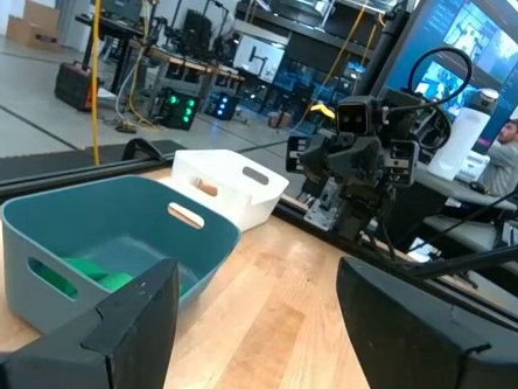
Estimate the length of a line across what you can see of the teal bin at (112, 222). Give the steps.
Actual size ≈ 21.0 cm
Edges: (5, 268), (235, 227)
Size in pixels = √((235 - 5)² + (268 - 227)²) = 234 px
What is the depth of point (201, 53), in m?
4.740
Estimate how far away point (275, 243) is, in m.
0.608
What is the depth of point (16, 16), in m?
4.963
